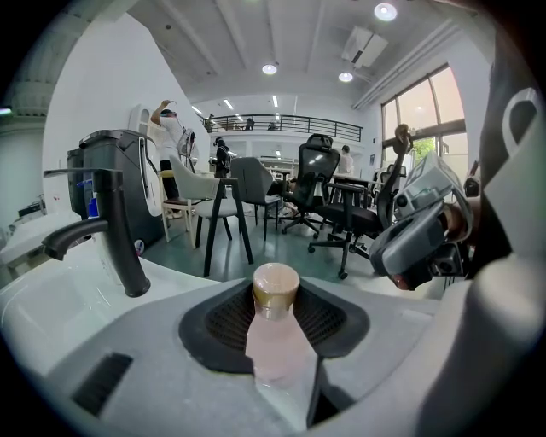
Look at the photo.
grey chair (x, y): (223, 184)
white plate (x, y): white plate not visible
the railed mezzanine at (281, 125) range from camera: 5.17 m
